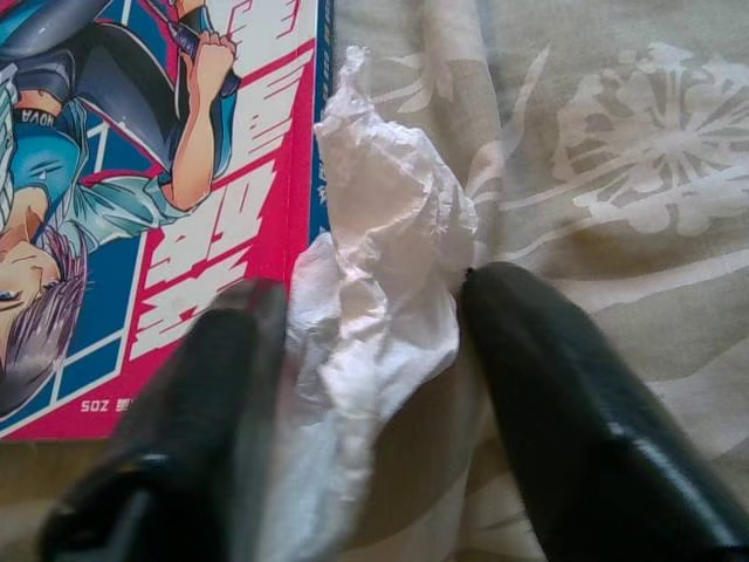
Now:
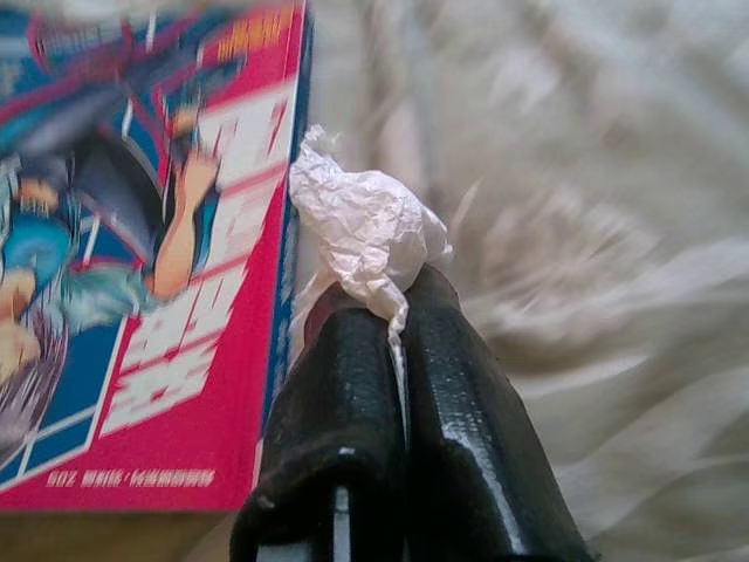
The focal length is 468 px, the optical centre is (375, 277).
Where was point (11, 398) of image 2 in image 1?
[35, 325]
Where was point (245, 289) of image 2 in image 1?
[275, 191]
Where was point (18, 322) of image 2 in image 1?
[33, 244]
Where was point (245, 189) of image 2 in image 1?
[266, 76]
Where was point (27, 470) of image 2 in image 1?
[59, 398]
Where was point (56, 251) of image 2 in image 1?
[65, 165]
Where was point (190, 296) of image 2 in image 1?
[213, 204]
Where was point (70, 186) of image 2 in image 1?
[73, 92]
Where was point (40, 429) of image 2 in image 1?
[68, 355]
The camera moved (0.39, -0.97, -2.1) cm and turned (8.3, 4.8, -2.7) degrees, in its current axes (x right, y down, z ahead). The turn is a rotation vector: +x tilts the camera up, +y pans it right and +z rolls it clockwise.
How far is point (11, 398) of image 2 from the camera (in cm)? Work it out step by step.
Same point in image 1: (35, 325)
Lens distortion: small
Corrected for the turn = (35, 325) rotated by (-8.3, -4.8, 2.7) degrees = (-42, 382)
Shift in x = -42 - 11 = -53 px
Pixels from centre = -42 - 375 = -417 px
Depth = (focal length * move right - pixels from centre * move ahead) / shift = (468 * 0.39 - (-417) * (-2.1)) / (-53) = (182.52 - 875.7) / (-53) = -693.18 / (-53) = 13.1 cm
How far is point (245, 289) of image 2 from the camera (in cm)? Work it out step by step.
Same point in image 1: (275, 191)
Lens distortion: small
Corrected for the turn = (275, 191) rotated by (-8.3, -4.8, 2.7) degrees = (238, 253)
Shift in y = 253 - 289 = -36 px
Pixels from centre = 253 - 277 = -24 px
Depth = (focal length * move down - pixels from centre * move ahead) / shift = (468 * (-0.97) - (-24) * (-2.1)) / (-36) = (-453.96 - 50.4) / (-36) = -504.36 / (-36) = 14.0 cm
